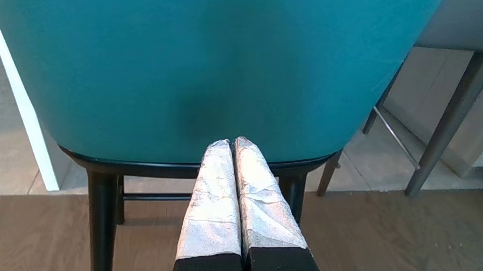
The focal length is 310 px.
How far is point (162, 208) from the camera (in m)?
1.025
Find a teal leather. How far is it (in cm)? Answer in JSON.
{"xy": [163, 72], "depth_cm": 24.2}
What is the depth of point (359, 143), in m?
1.384
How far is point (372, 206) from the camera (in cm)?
109.2
